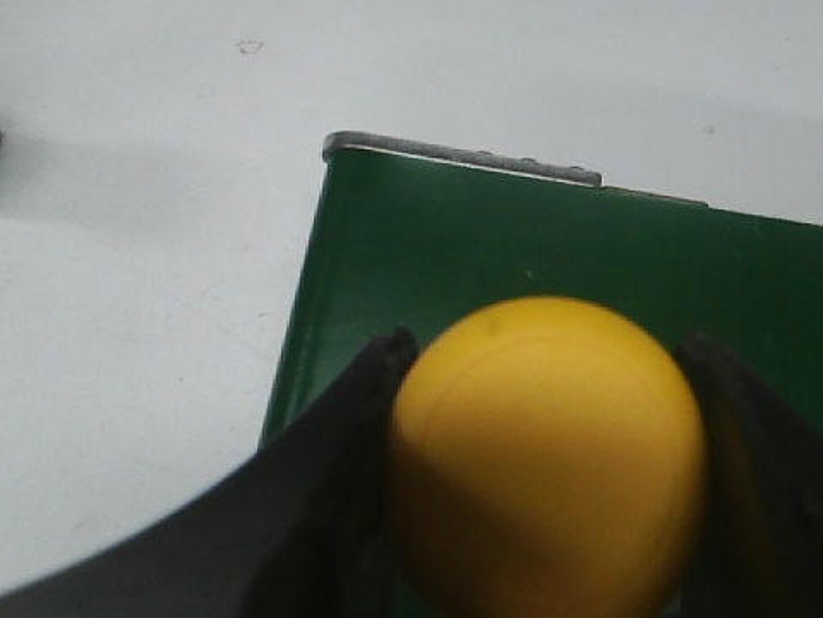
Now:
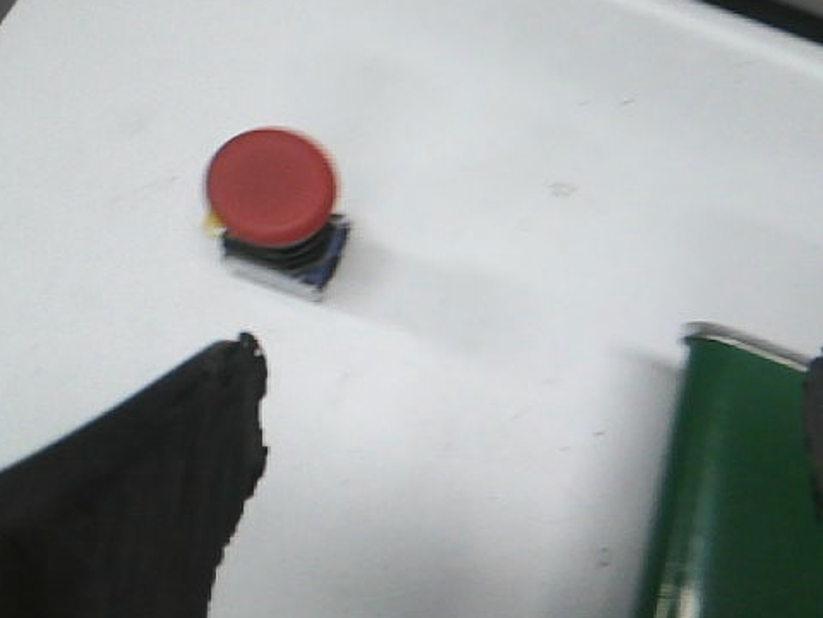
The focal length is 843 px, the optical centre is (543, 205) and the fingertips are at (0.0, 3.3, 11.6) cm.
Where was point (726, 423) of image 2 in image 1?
[362, 226]
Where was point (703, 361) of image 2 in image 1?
[340, 170]
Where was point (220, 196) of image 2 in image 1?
out of view
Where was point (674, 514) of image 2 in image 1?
[306, 320]
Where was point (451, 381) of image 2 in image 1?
[130, 268]
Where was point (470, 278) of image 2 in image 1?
[148, 157]
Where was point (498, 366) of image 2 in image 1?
[182, 243]
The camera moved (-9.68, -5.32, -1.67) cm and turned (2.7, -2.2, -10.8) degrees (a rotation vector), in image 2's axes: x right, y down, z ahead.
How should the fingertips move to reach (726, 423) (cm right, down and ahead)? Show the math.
Match in image 1: (362, 226)
Lens distortion: small
With the camera's turn undone = (362, 226) rotated by (-2.7, 2.2, 10.8) degrees = (391, 234)
Disparity in x = 391 − 726 = -335 px
Pixels from centre = 391 − 543 = -152 px
Depth = (focal length × move right − pixels from centre × move ahead) / disparity = (843 × (-9.68) − (-152) × (-1.67)) / (-335) = (-8160.24 − 253.84) / (-335) = -8414.08 / (-335) = 25.1 cm
Right of the camera = (x − centre x) × depth / focal length = (726 − 543) × 25.1 / 843 = 5.4 cm
Down from the camera = (y − centre y) × depth / focal length = (423 − 205) × 25.1 / 843 = 6.5 cm
From the fingertips = (right, down, depth) − fingertips = (5.4, 6.5, 25.1) − (0.0, 3.3, 11.6) = (5.4, 3.2, 13.5) cm
Is that point where the fingertips would close? no
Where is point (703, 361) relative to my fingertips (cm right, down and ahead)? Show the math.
Match in image 1: (340, 170)
Lens distortion: small
With the camera's turn undone = (340, 170) rotated by (-2.7, 2.2, 10.8) degrees = (380, 176)
Disparity in x = 380 − 703 = -323 px
Pixels from centre = 380 − 543 = -163 px
Depth = (focal length × move right − pixels from centre × move ahead) / disparity = (843 × (-9.68) − (-163) × (-1.67)) / (-323) = (-8160.24 − 272.21) / (-323) = -8432.45 / (-323) = 26.1 cm
Right of the camera = (x − centre x) × depth / focal length = (703 − 543) × 26.1 / 843 = 5.0 cm
Down from the camera = (y − centre y) × depth / focal length = (361 − 205) × 26.1 / 843 = 4.8 cm
From the fingertips = (right, down, depth) − fingertips = (5.0, 4.8, 26.1) − (0.0, 3.3, 11.6) = (5.0, 1.5, 14.5) cm
Is that point where the fingertips would close? no
